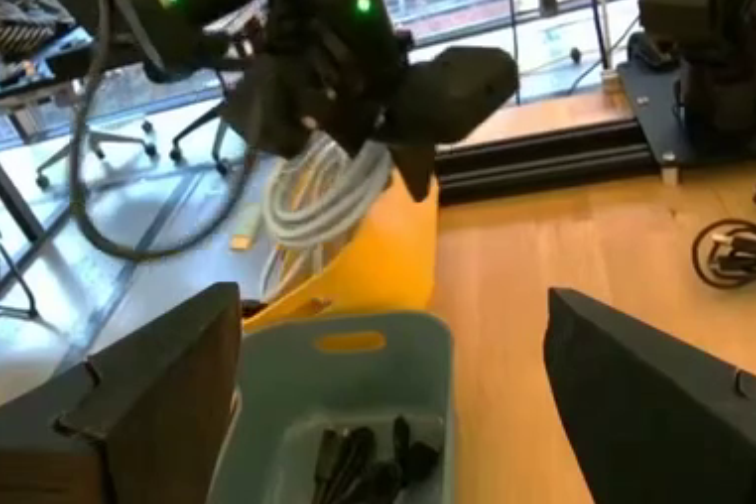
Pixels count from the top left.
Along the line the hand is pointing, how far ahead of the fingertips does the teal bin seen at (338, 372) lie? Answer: 10.2 inches
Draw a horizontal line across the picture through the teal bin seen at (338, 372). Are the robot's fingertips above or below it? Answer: above
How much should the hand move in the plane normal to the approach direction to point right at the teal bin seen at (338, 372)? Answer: left 0.2 inches, down 7.6 inches
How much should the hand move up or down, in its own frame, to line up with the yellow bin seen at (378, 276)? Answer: down 5.7 inches
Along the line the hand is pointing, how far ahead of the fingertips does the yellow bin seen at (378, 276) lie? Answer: 11.8 inches
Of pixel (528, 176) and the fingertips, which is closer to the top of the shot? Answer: pixel (528, 176)
